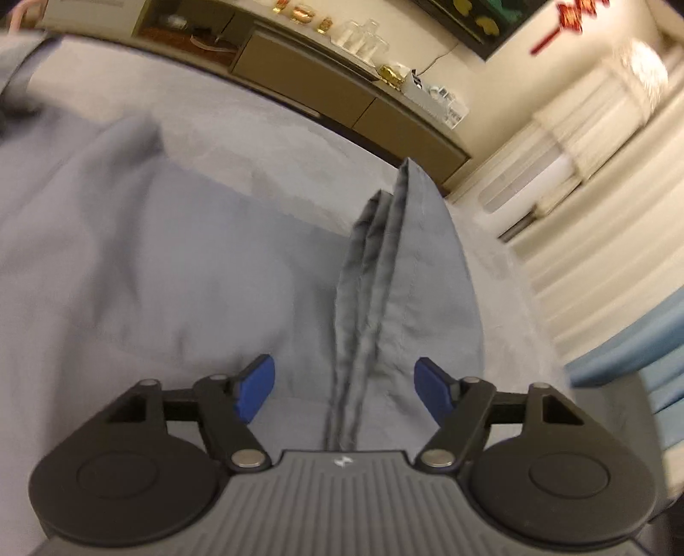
Question: Give me the range from the camera to pixel (612,256). [centimeters] A rough figure will do. Don't use digits.
Answer: one hundred twenty-one centimetres

Question: Distance between pixel (331,54) and pixel (606,230) please
[centimeters] A rough figure will do. Don't use digits.
Answer: one hundred sixty-two centimetres

Question: which one is more distant pixel (306,23) or pixel (552,213)
Answer: pixel (552,213)

Question: Need depth of pixel (606,230) from the camera. [centimeters] A rough figure will do. Don't use digits.
Answer: one hundred twenty-six centimetres

Question: Checking: how far is pixel (331,54) from my camera right now? [centimeters] A rough figure will do. Don't use digits.
Answer: one hundred two centimetres

